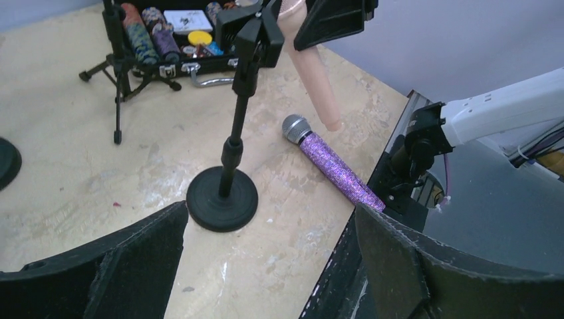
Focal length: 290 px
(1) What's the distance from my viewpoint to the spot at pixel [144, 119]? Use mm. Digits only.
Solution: 493
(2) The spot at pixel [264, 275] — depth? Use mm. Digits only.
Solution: 402
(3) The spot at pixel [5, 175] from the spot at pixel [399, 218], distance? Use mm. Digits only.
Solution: 596
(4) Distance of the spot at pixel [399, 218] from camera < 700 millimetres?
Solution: Yes
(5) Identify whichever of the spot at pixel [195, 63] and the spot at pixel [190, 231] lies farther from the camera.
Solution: spot at pixel [195, 63]
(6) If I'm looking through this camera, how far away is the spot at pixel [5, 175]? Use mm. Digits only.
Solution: 372
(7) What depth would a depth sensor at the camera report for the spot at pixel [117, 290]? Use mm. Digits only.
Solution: 84
